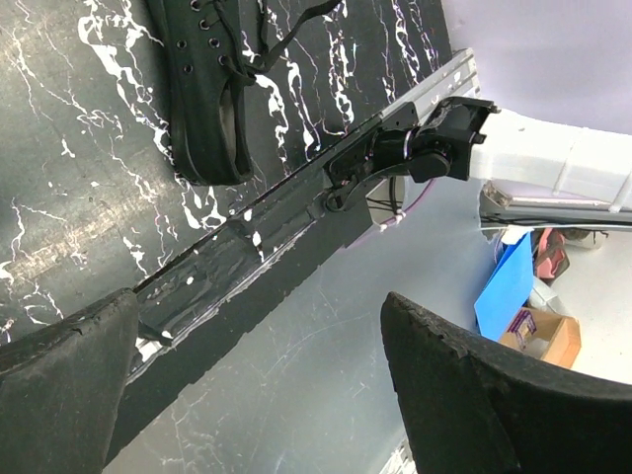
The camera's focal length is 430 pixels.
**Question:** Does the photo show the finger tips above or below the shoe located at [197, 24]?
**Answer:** below

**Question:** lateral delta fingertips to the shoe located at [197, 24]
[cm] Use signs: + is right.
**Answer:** -5.3

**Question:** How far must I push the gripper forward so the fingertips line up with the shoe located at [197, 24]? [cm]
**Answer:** 28.0

